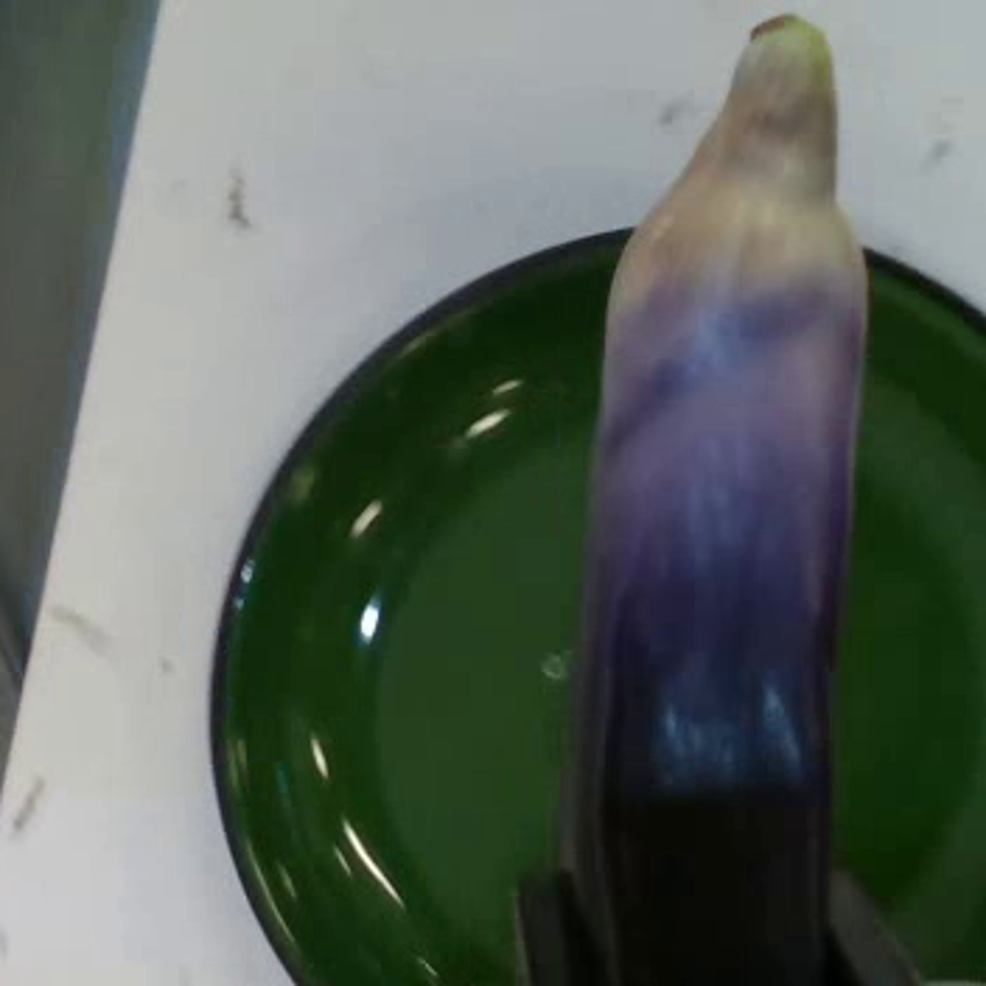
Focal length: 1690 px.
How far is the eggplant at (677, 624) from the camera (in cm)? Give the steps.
Physical span ≈ 2.4 cm
Edges: (583, 623), (838, 626)
Span in the image = √((838 − 583)² + (626 − 623)²) = 255 px
Depth = focal length × physical span ÷ span in the image = 1690 × 2.4 ÷ 255 = 15.9 cm
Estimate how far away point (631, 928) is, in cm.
15.8
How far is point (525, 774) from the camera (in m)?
0.433
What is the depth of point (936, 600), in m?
0.401
